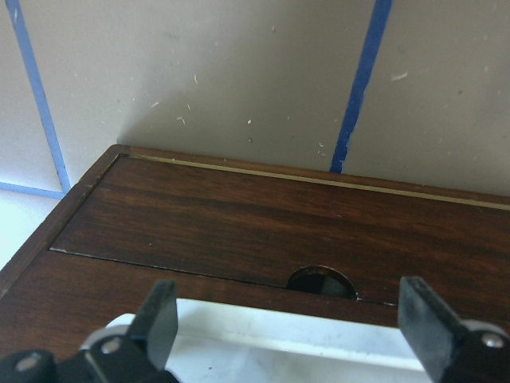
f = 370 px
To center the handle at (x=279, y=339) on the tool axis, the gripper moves 0.003 m left and 0.036 m down.
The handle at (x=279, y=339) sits 0.178 m from the camera.
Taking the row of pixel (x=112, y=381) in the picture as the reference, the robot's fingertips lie above it.
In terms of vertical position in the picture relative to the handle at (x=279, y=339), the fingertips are further up.
